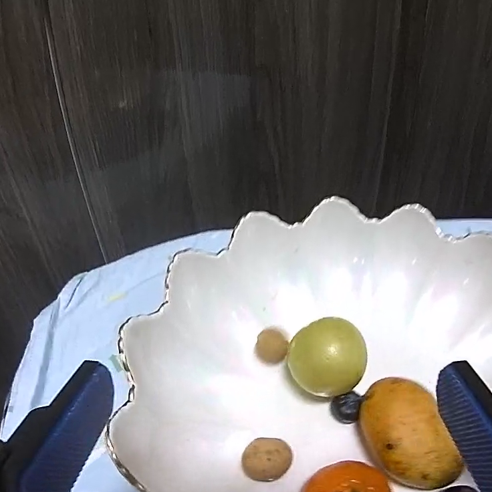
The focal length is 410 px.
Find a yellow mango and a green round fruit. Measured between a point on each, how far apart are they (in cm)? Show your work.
Yellow mango: pixel (410, 434), depth ≈ 19.1 cm
Green round fruit: pixel (327, 355), depth ≈ 22.4 cm
Difference in the image plane ≈ 5.6 cm
Depth difference = 22.4 − 19.1 = 3.3 cm
Total distance = √(difference in the image plane² + depth difference²) = √(5.6² + 3.3²) = 6.5 cm
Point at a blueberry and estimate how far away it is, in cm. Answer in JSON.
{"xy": [347, 407], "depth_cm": 22.9}
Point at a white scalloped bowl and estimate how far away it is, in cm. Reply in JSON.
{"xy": [206, 263], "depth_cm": 26.1}
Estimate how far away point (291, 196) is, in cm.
53.5
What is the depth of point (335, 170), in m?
0.568
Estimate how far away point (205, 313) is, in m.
0.255
